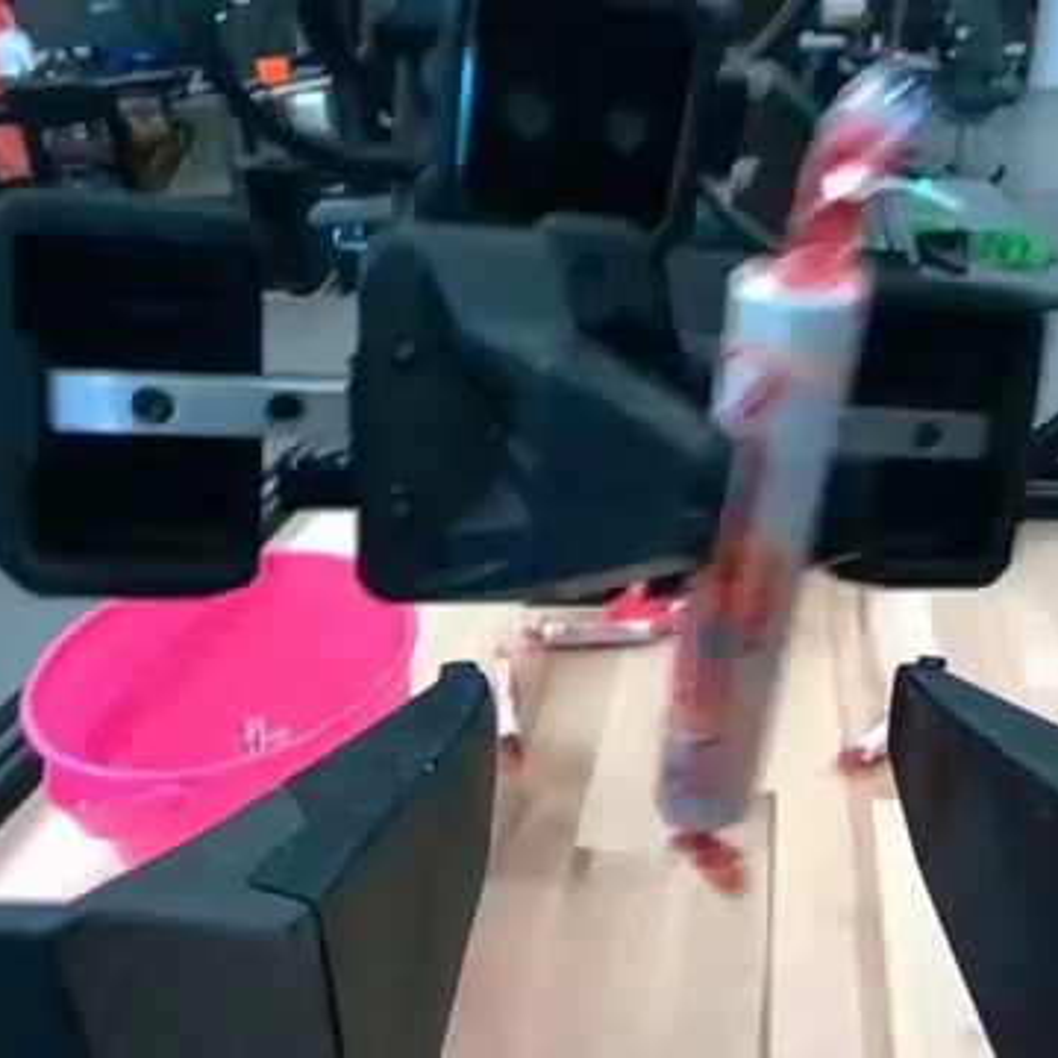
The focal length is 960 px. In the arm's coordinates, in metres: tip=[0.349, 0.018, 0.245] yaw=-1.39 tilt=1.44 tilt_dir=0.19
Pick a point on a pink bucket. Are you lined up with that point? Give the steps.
Pink bucket: at (195, 695)
Spot straight below the gripper: (699, 703)
Offset right in the image ≈ -0.206 m
Offset up in the image ≈ 0.259 m
Image right, in the arm's axes = (cos(yaw), sin(yaw)) = (cos(-1.39), sin(-1.39)) = (0.180, -0.984)
Image up, in the arm's axes = (-sin(yaw), cos(yaw)) = (0.984, 0.180)
Move = offset right · image right + offset up · image up = -0.206 · (0.180, -0.984) + 0.259 · (0.984, 0.180) = (0.218, 0.249) m
Goal = tip + move = (0.349, 0.018) + (0.218, 0.249) = (0.567, 0.267) m
Distance to move = √(0.218² + 0.249²) = 0.331 m
Lined up (within 0.02 m)? 0.331 ≥ 0.02, so no
